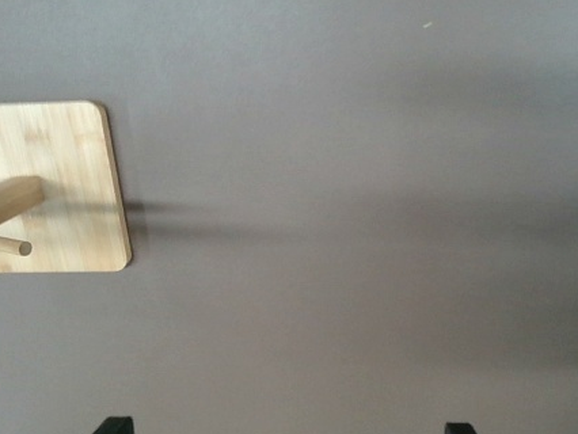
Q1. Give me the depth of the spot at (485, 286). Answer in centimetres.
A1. approximately 49.3 centimetres

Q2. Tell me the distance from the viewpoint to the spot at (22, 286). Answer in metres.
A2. approximately 0.546 metres

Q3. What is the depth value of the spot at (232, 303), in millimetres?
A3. approximately 527 millimetres

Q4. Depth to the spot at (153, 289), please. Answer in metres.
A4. approximately 0.532 metres

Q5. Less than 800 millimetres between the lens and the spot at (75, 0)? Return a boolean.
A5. true

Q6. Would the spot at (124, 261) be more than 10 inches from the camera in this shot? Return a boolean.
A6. true

